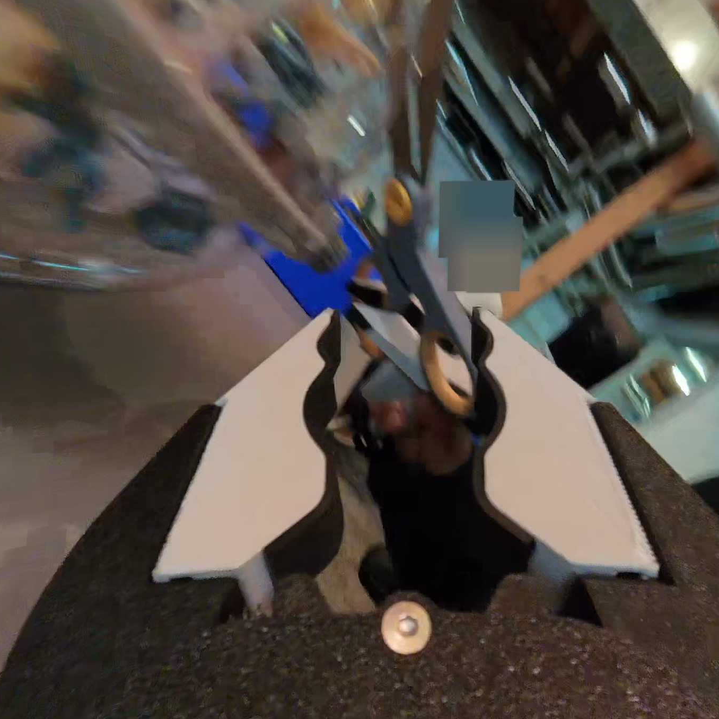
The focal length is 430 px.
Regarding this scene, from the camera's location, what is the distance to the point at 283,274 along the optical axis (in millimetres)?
499

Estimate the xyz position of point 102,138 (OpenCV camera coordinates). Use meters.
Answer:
(-0.051, -0.045, 0.094)

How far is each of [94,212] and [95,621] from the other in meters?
0.092

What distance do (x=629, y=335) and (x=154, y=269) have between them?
25.0cm

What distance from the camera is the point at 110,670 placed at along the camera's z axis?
0.056m

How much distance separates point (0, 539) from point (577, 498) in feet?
0.424

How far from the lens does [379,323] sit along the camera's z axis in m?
0.214

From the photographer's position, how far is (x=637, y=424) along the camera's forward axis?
9.373ft

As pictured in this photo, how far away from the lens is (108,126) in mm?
91

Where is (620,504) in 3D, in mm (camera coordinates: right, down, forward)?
(44, 24, 67)

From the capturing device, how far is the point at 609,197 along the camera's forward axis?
144.44 inches

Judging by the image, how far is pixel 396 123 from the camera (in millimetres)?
148

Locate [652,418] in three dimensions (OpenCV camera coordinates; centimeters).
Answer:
(207.8, 40.6, 276.4)

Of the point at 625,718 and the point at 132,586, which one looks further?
the point at 132,586

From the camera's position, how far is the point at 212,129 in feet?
0.262

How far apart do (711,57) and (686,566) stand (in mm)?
3079

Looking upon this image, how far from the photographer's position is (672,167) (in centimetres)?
254.8

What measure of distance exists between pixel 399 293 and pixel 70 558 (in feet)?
0.546
